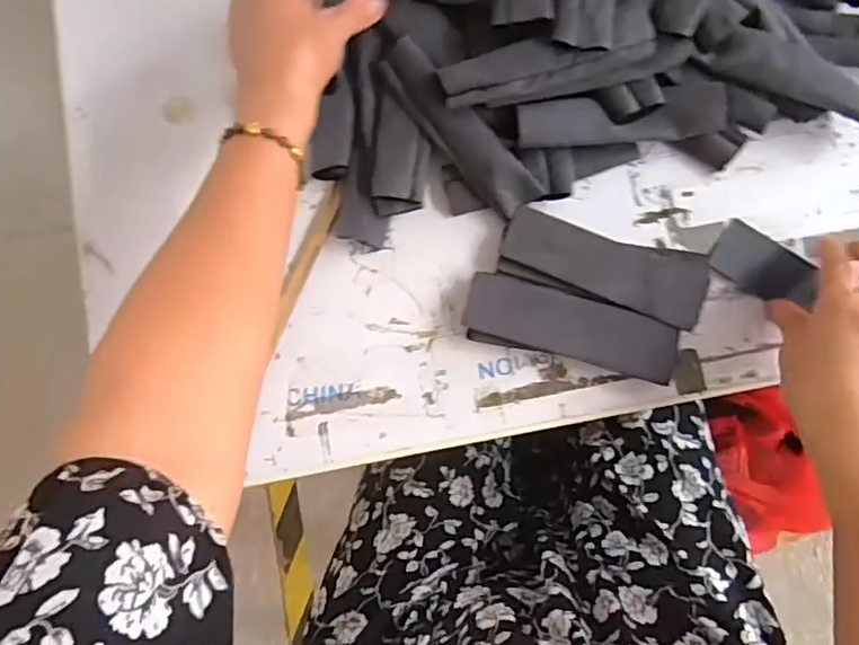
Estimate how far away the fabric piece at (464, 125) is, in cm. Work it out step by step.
Edges: (381, 32), (530, 202)
Actual size ~ 16.6 cm
Size in the image = sqrt((530 - 381)**2 + (202 - 32)**2) = 226 px
Focal length ~ 640 px
Depth = focal length * actual size / size in the image = 640 * 16.6 / 226 = 47.0 cm
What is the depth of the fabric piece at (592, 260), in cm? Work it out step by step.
Edges: (506, 227), (705, 297)
Actual size ~ 15.6 cm
Size in the image = sqrt((705 - 506)**2 + (297 - 227)**2) = 211 px
Depth = focal length * actual size / size in the image = 640 * 15.6 / 211 = 47.3 cm
